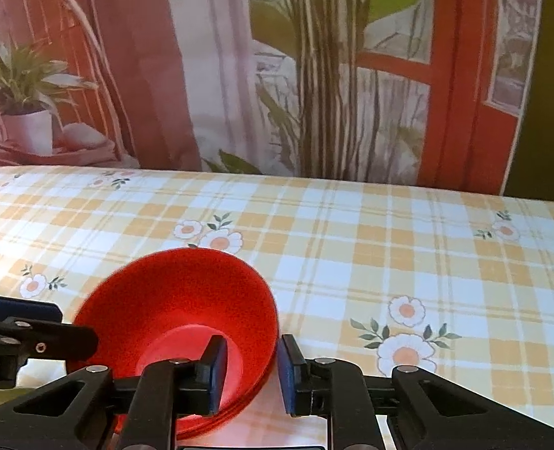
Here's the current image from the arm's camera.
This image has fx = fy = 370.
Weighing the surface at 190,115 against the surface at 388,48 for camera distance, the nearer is the surface at 388,48.
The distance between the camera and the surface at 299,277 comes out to 28.4 cm.
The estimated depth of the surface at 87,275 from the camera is 30.2 cm.
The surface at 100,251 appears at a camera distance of 32.6 cm.
